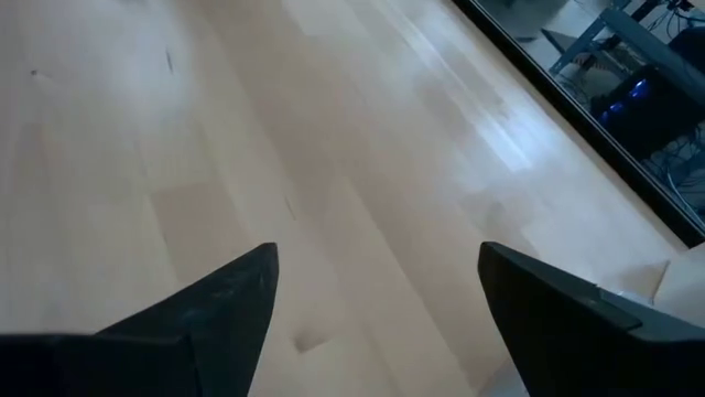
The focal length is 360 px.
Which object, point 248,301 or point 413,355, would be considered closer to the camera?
point 248,301

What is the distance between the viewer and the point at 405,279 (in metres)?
0.258

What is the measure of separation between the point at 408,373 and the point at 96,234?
0.202m

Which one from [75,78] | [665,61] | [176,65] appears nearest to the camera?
[75,78]

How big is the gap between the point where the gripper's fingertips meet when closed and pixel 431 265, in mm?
173

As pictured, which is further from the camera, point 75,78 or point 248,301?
point 75,78

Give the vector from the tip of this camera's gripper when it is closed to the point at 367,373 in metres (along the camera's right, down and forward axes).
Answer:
(-0.001, 0.085, 0.103)

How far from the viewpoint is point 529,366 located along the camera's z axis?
0.081 meters

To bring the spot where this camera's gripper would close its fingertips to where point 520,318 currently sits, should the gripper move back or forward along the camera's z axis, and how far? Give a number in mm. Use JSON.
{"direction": "back", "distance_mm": 26}

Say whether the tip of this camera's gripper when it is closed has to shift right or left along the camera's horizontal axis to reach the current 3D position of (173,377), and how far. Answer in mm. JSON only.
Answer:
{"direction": "left", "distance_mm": 34}

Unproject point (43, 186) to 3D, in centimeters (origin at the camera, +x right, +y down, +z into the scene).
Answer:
(-18.1, -0.7, 20.8)

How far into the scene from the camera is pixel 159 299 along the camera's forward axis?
0.197 metres

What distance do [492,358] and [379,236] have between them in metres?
0.115

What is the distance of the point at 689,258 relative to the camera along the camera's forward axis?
13.89 inches

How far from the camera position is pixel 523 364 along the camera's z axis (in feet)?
0.274

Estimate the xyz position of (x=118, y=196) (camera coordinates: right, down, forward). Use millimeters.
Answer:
(-144, -2, 220)

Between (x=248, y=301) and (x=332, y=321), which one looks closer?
(x=248, y=301)

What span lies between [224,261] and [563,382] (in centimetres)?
19.2

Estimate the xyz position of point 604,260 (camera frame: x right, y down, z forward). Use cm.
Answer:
(24.5, 5.9, 34.4)

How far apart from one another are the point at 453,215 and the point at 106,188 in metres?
0.256

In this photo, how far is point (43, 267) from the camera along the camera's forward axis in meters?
0.186

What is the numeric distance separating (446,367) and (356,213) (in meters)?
0.122

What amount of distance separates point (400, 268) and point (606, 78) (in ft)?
10.677

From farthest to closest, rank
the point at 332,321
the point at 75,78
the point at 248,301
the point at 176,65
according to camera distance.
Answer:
the point at 176,65, the point at 75,78, the point at 332,321, the point at 248,301

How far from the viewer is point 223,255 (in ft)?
0.729

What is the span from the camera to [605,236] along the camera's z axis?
0.366 meters

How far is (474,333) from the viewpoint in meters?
0.252
